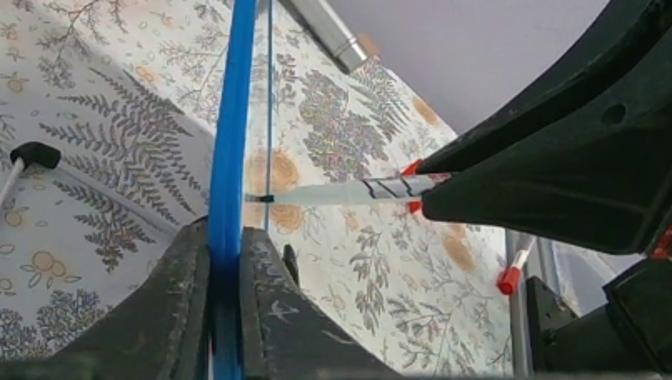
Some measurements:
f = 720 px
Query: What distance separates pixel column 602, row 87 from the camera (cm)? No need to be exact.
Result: 27 centimeters
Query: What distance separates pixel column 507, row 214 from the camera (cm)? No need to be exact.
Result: 29 centimeters
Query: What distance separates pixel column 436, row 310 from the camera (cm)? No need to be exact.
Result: 55 centimeters
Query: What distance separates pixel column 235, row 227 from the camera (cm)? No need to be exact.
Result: 13 centimeters
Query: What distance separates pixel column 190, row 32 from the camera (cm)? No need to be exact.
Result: 54 centimeters
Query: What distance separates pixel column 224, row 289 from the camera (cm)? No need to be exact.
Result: 12 centimeters
